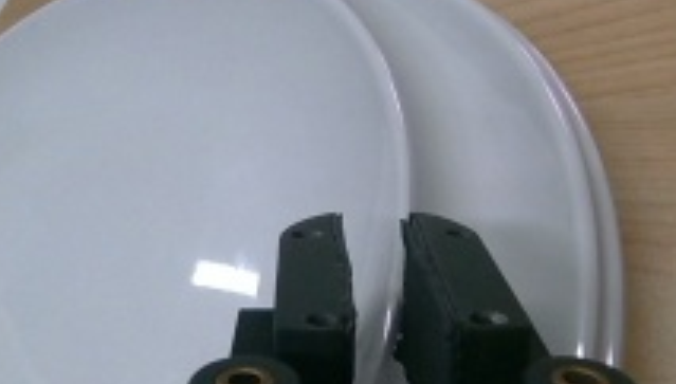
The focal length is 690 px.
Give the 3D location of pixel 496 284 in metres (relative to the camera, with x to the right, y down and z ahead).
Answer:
(0.019, 0.011, 0.081)

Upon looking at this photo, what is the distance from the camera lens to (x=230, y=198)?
0.175m

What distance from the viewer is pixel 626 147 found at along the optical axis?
136mm

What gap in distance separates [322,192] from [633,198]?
64mm

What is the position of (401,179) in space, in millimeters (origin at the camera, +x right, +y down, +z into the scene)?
(10, -2, 110)

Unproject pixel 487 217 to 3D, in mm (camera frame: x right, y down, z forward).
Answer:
(24, 4, 114)

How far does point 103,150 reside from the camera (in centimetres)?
20.3

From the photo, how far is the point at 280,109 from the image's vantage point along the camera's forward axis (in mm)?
171

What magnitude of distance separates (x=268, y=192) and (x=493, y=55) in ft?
0.203

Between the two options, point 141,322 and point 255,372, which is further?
point 141,322

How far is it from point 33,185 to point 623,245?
17.0cm

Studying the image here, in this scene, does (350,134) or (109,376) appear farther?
(109,376)

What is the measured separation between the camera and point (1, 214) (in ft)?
0.685

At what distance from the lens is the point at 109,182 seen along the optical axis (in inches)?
7.79

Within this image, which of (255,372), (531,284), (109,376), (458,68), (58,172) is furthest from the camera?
(58,172)

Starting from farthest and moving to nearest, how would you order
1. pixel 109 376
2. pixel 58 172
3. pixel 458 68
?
pixel 58 172 > pixel 109 376 > pixel 458 68

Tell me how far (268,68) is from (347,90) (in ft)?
0.109

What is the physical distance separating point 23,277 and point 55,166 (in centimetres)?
3.5

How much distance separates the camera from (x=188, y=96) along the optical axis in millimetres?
192

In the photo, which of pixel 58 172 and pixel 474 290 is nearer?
pixel 474 290

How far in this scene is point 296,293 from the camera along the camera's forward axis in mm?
79

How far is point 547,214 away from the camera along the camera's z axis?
107 millimetres

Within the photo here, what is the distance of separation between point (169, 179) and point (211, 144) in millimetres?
16
